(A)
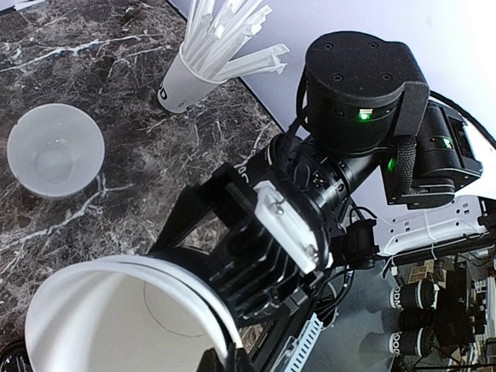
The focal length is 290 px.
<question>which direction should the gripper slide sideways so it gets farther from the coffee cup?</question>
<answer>right</answer>
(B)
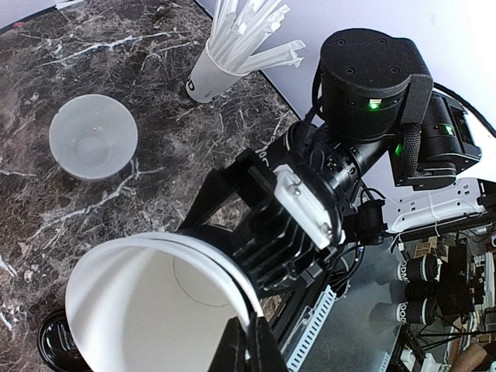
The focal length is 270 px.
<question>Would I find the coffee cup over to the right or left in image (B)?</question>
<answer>left</answer>
